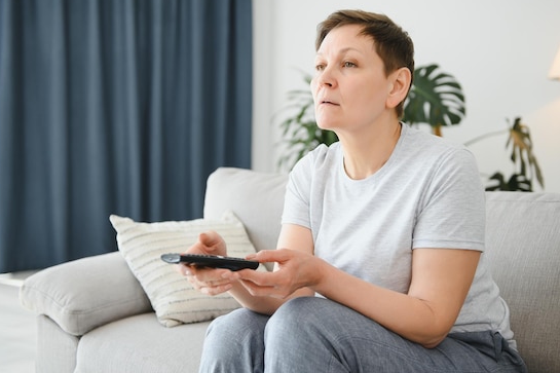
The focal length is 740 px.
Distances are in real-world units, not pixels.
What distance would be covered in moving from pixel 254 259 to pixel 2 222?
3.30 m

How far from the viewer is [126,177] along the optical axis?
15.2ft

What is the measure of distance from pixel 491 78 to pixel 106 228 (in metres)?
2.44

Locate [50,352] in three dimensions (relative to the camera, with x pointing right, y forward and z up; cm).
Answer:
(-63, 204, -46)

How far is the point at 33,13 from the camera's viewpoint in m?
4.23

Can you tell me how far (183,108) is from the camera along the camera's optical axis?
481cm

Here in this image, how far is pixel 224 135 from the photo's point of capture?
490 cm

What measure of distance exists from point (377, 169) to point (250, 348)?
0.45 meters

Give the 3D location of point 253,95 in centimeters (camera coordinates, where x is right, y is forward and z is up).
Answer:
(-18, 500, 62)

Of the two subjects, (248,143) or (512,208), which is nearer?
(512,208)

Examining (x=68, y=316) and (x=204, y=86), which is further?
(x=204, y=86)

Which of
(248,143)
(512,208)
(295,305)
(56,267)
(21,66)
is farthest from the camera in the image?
(248,143)

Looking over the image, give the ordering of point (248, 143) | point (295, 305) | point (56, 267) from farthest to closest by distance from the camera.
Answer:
point (248, 143), point (56, 267), point (295, 305)

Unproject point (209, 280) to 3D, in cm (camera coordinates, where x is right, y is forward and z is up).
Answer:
(-12, 126, -16)

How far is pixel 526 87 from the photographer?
152 inches

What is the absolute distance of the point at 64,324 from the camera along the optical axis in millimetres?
1965

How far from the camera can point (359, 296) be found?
1.28 m

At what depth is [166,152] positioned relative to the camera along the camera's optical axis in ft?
15.8

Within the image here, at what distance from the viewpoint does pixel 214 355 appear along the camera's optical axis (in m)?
1.35

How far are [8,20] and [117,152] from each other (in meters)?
1.00

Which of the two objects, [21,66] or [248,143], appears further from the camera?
[248,143]

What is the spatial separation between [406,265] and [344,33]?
48 cm

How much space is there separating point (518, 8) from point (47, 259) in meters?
3.01
